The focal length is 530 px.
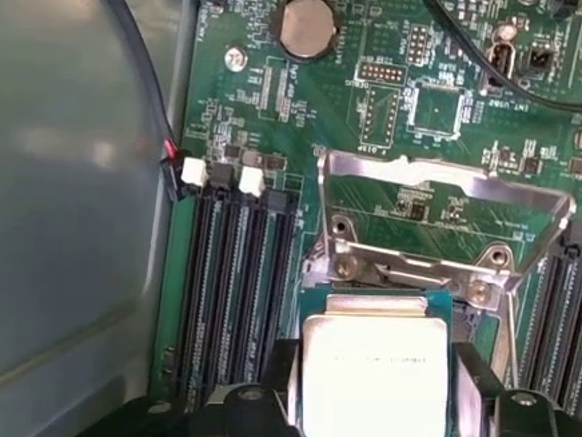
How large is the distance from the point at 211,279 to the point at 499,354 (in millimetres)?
107

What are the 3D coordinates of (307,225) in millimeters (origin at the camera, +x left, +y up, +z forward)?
(-6, -2, 191)

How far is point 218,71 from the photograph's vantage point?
0.631 feet

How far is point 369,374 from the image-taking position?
14.1 centimetres

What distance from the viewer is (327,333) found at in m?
0.144

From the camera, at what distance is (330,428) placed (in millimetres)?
142

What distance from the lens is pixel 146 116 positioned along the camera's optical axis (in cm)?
17.6

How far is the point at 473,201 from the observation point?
0.177 m

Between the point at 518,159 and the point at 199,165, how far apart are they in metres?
0.108

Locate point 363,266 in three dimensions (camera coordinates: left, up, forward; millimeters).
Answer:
(-26, -17, 183)

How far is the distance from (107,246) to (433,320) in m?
0.101

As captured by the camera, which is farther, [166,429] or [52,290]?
[52,290]

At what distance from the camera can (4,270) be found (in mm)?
125

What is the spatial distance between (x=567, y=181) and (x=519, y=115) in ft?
0.090

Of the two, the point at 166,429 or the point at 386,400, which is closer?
the point at 166,429

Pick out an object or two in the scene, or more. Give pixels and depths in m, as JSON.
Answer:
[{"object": "cpu", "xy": [375, 376], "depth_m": 0.141}, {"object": "case wall", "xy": [26, 155], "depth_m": 0.125}, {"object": "raised load plate", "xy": [441, 210], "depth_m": 0.180}, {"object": "motherboard", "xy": [441, 100], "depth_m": 0.176}]

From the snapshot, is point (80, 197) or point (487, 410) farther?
point (80, 197)

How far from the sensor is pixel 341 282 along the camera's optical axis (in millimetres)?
185
